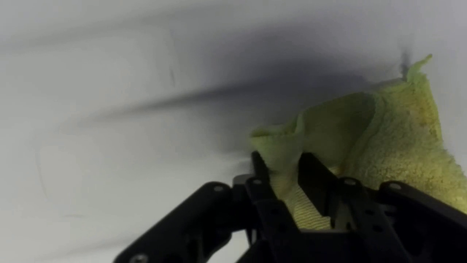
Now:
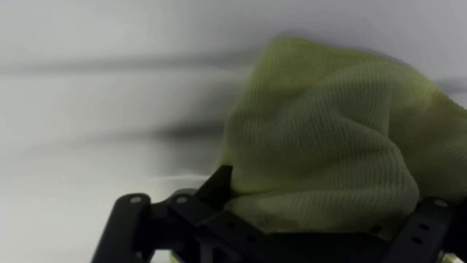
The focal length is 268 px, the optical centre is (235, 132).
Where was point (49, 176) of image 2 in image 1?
out of view
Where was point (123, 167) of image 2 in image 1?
out of view
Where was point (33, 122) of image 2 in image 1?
out of view
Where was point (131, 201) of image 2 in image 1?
on the gripper
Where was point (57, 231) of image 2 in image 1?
out of view
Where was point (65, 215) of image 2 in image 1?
out of view
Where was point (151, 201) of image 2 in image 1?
on the gripper
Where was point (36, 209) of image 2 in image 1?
out of view
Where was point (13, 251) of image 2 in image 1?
out of view
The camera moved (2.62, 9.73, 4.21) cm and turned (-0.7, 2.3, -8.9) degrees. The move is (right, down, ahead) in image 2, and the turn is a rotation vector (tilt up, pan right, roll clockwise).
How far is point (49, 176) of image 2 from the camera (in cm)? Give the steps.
Match in image 1: out of view, so can't triangulate
Estimated depth ≈ 15.1 cm
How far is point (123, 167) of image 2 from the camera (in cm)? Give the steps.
Match in image 1: out of view, so can't triangulate
Estimated depth ≈ 15.2 cm
